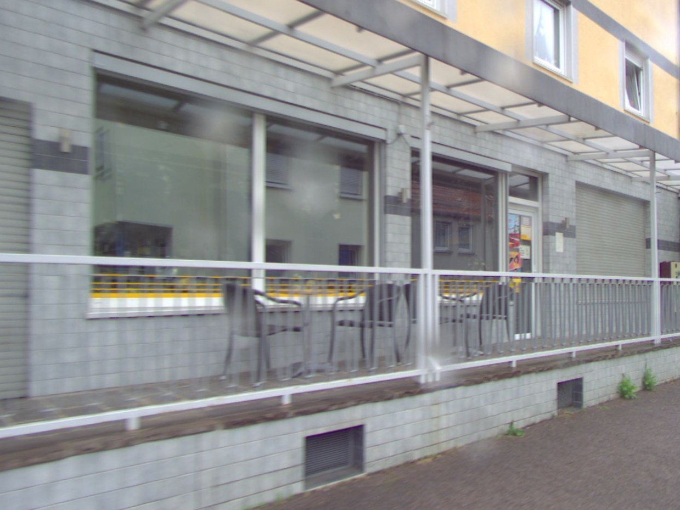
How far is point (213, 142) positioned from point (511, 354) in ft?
15.5

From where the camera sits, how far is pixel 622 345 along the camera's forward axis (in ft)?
22.2

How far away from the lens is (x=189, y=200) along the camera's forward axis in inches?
396

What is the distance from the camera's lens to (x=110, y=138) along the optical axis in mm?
6756

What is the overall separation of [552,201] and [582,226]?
118 cm

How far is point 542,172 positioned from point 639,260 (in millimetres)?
3681

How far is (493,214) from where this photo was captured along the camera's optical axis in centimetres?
798

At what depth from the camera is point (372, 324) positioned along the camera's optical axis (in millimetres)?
5016

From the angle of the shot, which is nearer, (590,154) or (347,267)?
(347,267)

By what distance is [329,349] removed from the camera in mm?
5551

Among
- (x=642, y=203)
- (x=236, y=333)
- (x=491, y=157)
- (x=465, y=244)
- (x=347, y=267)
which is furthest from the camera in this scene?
(x=642, y=203)

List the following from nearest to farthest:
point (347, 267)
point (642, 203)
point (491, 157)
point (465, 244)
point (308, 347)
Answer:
point (347, 267), point (308, 347), point (491, 157), point (465, 244), point (642, 203)

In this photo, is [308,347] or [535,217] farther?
[535,217]

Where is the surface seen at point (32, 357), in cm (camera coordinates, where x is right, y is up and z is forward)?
(-220, -71, 403)

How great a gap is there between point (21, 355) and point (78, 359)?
0.37 m

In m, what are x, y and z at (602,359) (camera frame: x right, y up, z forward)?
(3.11, -1.19, 6.24)

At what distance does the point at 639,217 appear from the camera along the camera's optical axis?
1057 cm

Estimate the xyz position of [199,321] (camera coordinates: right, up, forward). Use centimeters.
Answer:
(-120, -56, 476)

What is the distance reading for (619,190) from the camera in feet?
33.0

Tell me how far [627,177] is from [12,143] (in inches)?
390

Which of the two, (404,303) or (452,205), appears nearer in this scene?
(404,303)

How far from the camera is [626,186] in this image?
396 inches

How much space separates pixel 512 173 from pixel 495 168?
72.9 inches
